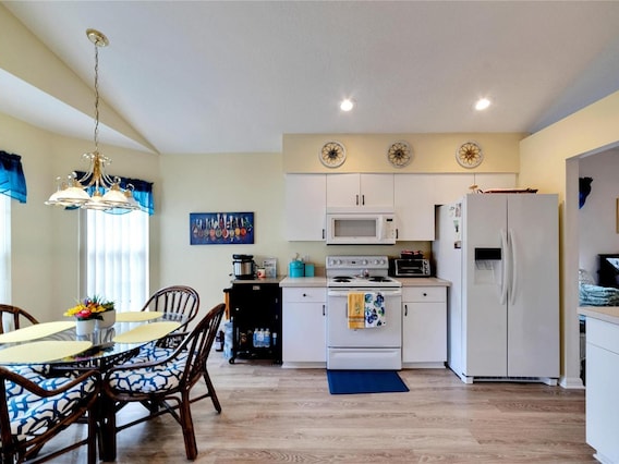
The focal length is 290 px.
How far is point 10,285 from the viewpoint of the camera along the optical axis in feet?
9.62

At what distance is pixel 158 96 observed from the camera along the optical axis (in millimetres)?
2996

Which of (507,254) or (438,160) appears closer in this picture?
(507,254)

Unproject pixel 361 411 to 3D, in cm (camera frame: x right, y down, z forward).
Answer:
(43, 146, 239)

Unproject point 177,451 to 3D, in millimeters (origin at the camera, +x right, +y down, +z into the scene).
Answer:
(-884, 1475, 2026)

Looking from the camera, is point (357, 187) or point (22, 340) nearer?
point (22, 340)

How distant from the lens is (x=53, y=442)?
2.15 metres

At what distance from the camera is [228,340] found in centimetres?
351

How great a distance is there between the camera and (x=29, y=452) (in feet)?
5.07

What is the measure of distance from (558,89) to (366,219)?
87.5 inches

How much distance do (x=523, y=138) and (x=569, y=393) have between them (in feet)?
8.81

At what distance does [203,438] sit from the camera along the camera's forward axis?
7.00ft

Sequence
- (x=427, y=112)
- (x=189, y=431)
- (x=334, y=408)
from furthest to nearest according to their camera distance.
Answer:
(x=427, y=112) > (x=334, y=408) > (x=189, y=431)

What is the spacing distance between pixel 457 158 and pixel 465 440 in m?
2.79

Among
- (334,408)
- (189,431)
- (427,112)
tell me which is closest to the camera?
(189,431)

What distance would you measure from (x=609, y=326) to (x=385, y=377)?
1.86m

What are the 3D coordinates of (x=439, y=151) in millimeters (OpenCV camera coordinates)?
(1552, -952, 3429)

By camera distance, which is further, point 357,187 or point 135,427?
point 357,187

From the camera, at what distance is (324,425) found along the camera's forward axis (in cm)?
223

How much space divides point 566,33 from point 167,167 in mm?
4348

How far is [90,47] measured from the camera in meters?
2.48

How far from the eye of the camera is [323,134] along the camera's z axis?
11.5 ft

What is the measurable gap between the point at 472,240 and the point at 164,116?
3.46 metres
